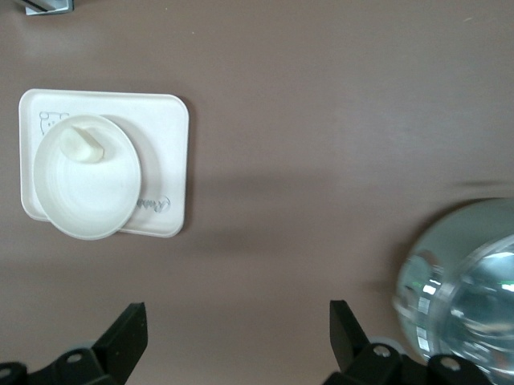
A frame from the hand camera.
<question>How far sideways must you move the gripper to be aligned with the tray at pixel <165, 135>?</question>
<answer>Roughly 0.133 meters to the left.</answer>
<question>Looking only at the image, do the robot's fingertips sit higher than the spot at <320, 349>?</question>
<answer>Yes.</answer>
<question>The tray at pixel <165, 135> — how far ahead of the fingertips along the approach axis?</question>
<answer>0.339 meters in the pointing direction.</answer>
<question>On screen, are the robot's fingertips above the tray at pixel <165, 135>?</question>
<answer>No.</answer>
